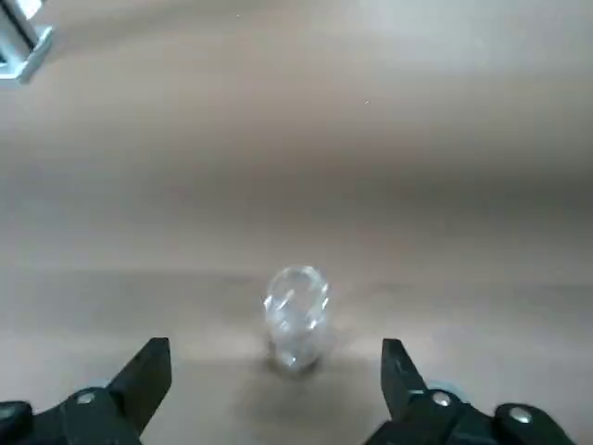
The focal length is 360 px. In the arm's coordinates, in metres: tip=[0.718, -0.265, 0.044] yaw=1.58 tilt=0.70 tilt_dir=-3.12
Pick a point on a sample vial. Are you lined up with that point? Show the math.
Sample vial: pixel (296, 317)
Where the gripper would land, going straight down: (285, 365)
Offset right in the picture: about 0.006 m
Offset up in the picture: about 0.026 m
Picture right, in the arm's axes = (cos(yaw), sin(yaw)) = (cos(1.58), sin(1.58)) = (-0.009, 1.000)
Picture up, in the arm's axes = (-sin(yaw), cos(yaw)) = (-1.000, -0.009)
Move = offset right * picture right + offset up * picture up = 0.006 * (-0.009, 1.000) + 0.026 * (-1.000, -0.009) = (-0.026, 0.006) m
New position = tip + move = (0.718, -0.265) + (-0.026, 0.006) = (0.692, -0.259) m
Length of the move = sqrt((-0.026)^2 + 0.006^2) = 0.027 m
Lined up (within 0.02 m)? 0.027 >= 0.02, so no
